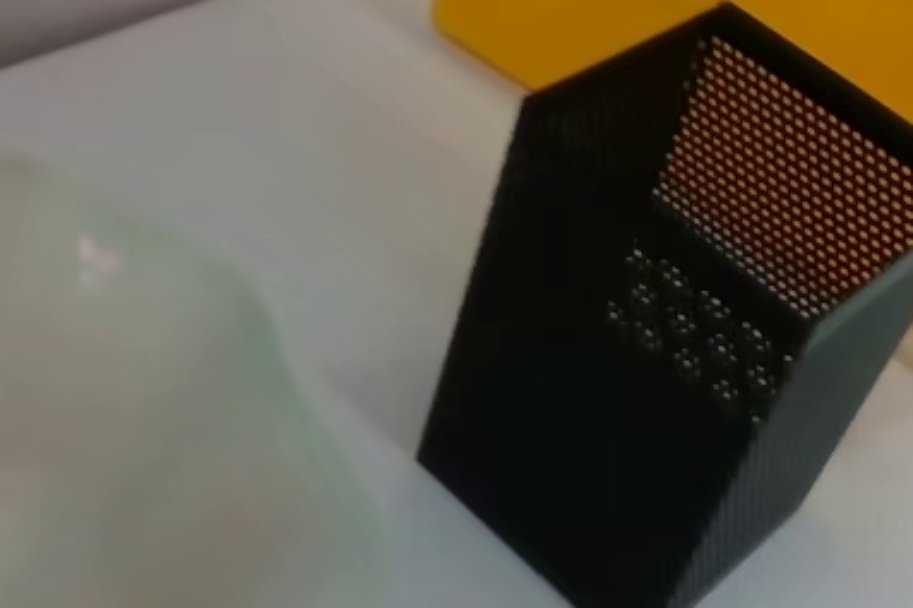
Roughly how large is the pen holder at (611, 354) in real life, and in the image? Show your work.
True size ≈ 12.8 cm
Edges: (507, 541), (817, 64)
Apparent size = √((817 - 507)² + (541 - 64)²) = 569 px
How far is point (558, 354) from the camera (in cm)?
30.0
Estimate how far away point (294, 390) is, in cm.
27.7
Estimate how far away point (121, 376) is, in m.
0.31
